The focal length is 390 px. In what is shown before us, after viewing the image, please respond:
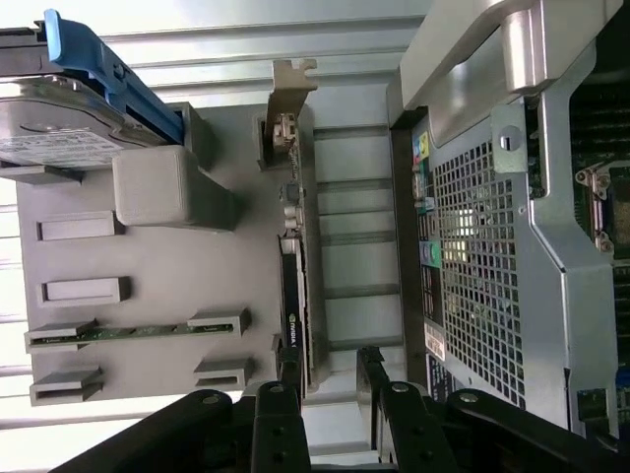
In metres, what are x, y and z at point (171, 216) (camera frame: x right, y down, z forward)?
(-0.052, -0.009, 0.142)

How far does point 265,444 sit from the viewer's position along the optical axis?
0.260ft

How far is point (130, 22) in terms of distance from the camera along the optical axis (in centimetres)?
28.7

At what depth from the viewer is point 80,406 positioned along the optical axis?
29.1 cm

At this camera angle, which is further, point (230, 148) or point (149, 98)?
point (230, 148)

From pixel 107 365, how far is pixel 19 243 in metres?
0.113

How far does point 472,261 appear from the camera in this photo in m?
0.188

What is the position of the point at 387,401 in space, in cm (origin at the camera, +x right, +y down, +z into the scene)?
(1.9, 4.2, 10.1)

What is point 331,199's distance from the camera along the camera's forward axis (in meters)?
0.291

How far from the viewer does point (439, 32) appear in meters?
0.169

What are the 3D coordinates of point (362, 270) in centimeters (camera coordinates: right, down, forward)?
(3.7, 2.2, 29.1)

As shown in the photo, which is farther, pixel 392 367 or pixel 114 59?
pixel 392 367

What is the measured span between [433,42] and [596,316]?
5.25 inches

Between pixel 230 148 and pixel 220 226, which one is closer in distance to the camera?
pixel 220 226

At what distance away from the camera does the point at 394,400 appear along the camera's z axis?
101mm

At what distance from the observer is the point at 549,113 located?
0.137 meters

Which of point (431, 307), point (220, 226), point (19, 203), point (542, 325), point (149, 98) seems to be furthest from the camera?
point (19, 203)

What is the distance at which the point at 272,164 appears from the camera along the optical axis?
0.886ft

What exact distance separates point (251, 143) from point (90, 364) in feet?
0.655

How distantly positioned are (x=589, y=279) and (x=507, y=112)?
0.205 feet

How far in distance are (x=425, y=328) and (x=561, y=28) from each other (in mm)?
194

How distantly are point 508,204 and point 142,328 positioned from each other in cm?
24.8

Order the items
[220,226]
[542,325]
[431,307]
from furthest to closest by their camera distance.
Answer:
[431,307] → [220,226] → [542,325]
